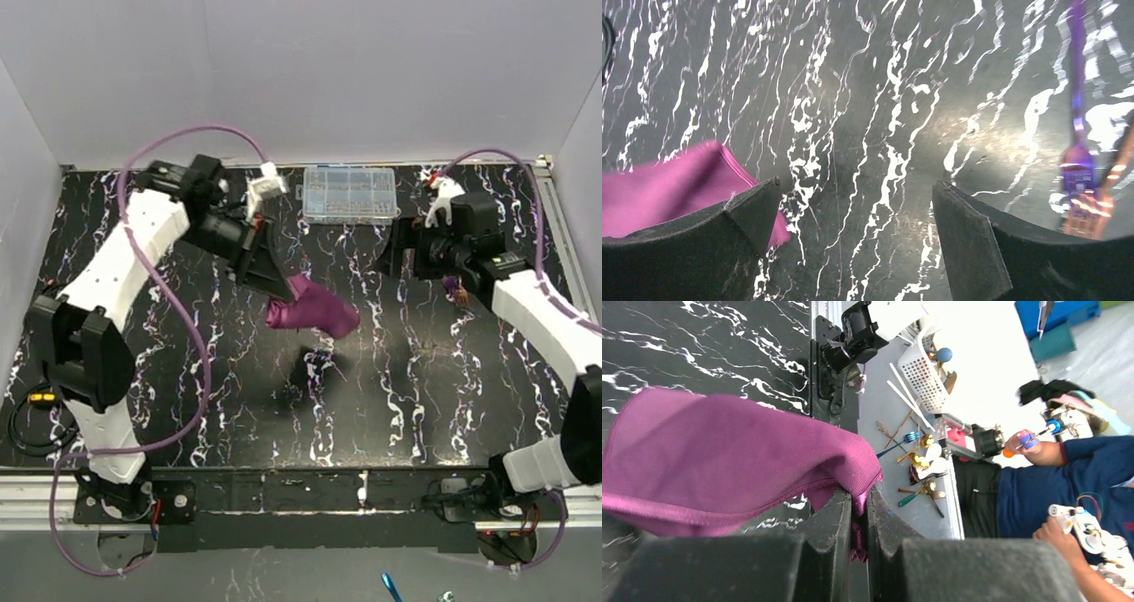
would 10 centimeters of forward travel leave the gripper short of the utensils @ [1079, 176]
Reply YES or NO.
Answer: NO
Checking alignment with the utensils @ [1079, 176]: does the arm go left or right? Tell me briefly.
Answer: Measured against the claw, the utensils @ [1079, 176] lies right.
